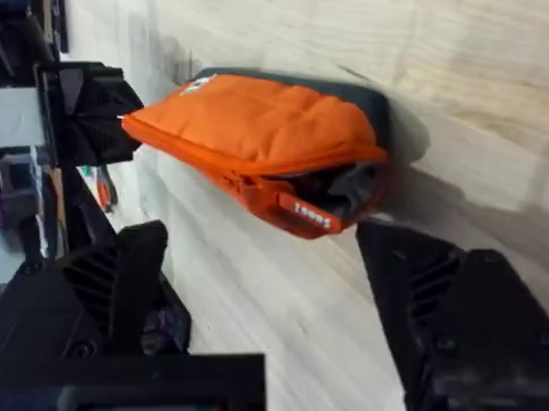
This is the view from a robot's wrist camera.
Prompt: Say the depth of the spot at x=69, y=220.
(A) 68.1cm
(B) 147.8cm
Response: B

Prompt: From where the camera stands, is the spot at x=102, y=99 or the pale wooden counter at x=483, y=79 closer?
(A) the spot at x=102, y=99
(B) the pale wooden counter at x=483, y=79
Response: B

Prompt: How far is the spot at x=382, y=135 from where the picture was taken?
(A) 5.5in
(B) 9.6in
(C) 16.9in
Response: B

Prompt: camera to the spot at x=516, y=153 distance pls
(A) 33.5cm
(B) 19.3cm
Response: B

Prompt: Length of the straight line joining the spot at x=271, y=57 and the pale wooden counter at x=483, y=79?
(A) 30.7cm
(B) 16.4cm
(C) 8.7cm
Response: B

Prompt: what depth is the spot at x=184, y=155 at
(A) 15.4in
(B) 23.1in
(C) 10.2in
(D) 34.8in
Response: C

